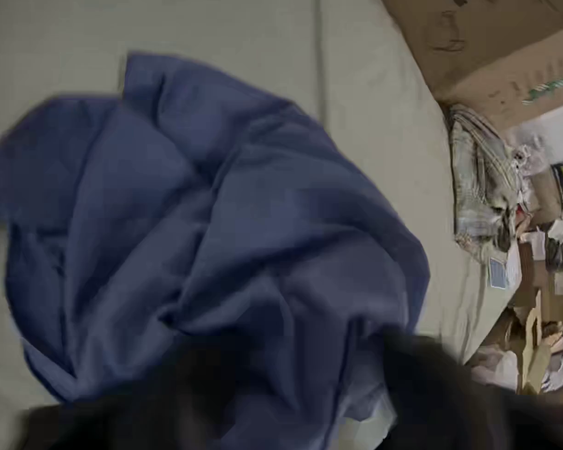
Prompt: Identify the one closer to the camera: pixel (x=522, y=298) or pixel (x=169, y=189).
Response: Pixel (x=169, y=189).

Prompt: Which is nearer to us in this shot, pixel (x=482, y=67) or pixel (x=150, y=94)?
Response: Pixel (x=150, y=94).

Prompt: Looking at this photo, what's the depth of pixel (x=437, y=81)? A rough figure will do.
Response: ~516 mm.

